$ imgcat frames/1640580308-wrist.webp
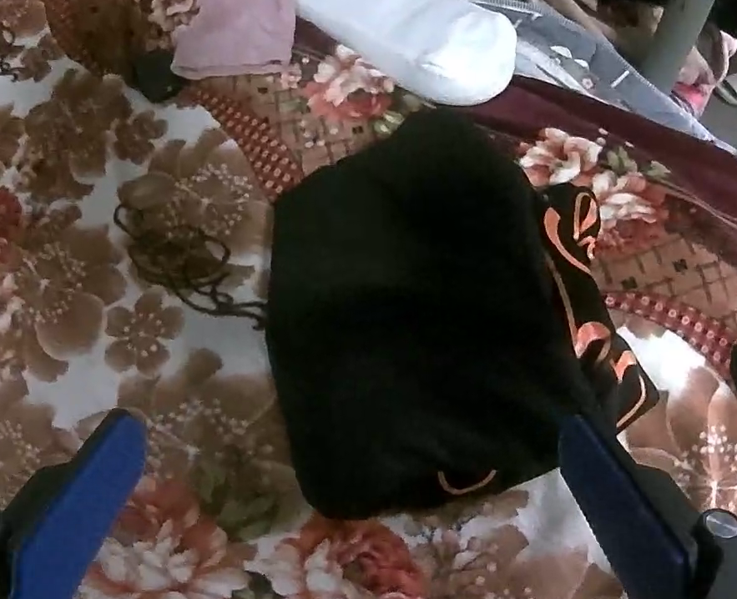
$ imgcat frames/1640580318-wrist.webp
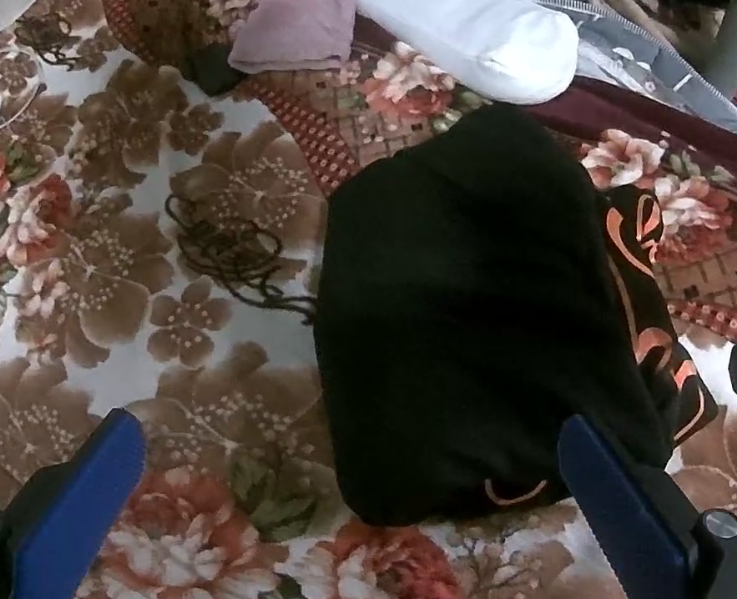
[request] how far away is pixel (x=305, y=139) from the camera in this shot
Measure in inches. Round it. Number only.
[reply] 22
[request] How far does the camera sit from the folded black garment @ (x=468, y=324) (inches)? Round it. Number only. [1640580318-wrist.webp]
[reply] 13
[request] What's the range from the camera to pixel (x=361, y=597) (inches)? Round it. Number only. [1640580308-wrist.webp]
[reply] 14
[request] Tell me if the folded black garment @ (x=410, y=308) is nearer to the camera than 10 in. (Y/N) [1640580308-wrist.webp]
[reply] N
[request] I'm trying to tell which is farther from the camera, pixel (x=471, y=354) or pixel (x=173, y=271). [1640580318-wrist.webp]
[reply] pixel (x=173, y=271)
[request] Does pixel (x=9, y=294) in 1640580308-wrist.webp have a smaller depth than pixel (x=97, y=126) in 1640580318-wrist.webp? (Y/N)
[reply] Y
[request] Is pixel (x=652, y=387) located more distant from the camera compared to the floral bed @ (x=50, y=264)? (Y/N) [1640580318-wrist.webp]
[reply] N
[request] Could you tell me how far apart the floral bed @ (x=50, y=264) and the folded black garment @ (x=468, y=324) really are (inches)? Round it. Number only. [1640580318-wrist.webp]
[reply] 18
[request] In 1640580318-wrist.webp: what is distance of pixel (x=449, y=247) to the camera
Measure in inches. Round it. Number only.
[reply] 14
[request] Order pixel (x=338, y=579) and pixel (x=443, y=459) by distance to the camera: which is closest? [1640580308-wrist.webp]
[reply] pixel (x=443, y=459)
